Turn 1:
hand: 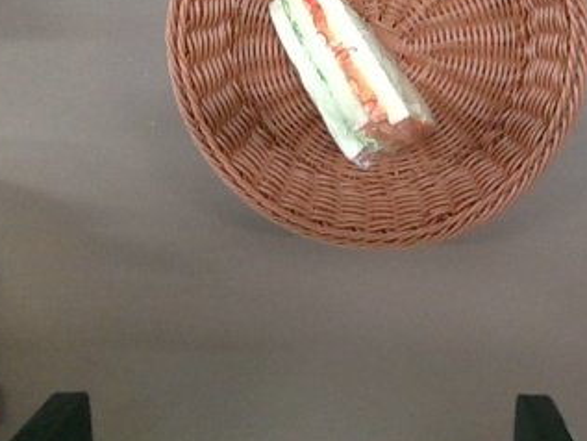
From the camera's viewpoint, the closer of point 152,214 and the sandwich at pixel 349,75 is the sandwich at pixel 349,75.
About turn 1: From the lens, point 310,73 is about 18 in away.
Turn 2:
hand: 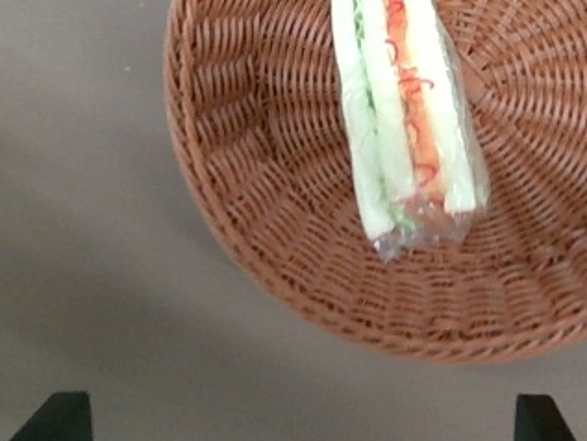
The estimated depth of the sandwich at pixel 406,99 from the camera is 12 in.
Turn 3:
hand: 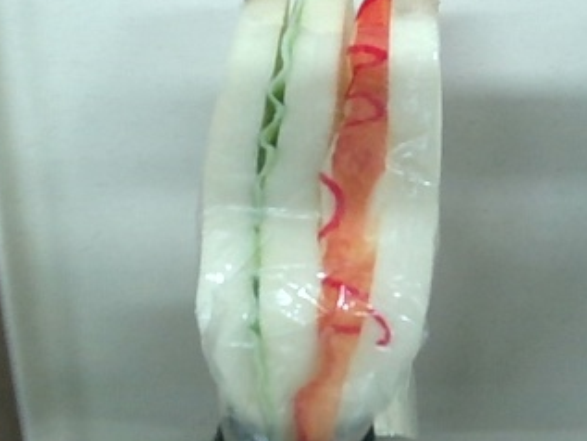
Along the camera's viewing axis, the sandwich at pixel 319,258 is 5 in out.
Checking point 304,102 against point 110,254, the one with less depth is point 304,102.
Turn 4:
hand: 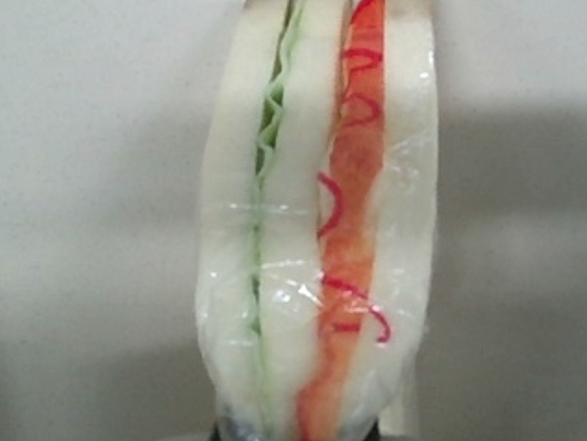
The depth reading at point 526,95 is 7 in.
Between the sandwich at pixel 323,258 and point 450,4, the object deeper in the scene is point 450,4.
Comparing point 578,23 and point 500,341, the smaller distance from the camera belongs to point 578,23.
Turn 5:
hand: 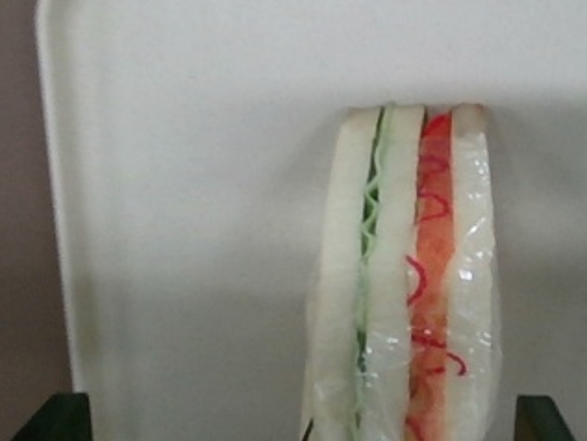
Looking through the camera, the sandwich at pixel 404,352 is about 7 in away.
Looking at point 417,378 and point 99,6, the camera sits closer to point 417,378.
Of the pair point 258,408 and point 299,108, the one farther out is point 258,408.
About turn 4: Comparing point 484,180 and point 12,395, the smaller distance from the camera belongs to point 484,180.
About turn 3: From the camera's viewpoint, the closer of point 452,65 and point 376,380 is point 376,380.
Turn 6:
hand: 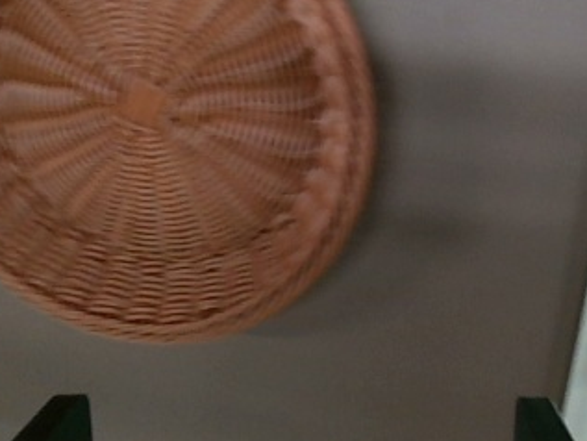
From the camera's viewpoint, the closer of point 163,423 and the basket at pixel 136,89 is the basket at pixel 136,89.
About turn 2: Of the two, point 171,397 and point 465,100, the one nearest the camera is point 465,100.
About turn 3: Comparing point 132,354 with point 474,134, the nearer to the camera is point 474,134.
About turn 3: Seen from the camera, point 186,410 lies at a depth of 11 in.
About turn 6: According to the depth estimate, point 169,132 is 18 in from the camera.
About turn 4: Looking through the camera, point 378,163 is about 5 in away.
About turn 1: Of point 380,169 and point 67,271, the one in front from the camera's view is point 380,169.
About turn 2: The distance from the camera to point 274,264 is 16 in.
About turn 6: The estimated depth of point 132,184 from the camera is 19 in.
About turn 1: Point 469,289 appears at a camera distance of 24 in.
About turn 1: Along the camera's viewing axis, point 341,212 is 22 in out.
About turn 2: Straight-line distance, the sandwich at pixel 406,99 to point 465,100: 2 in.
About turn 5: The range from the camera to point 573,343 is 10 in.
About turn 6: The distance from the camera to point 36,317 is 22 in.
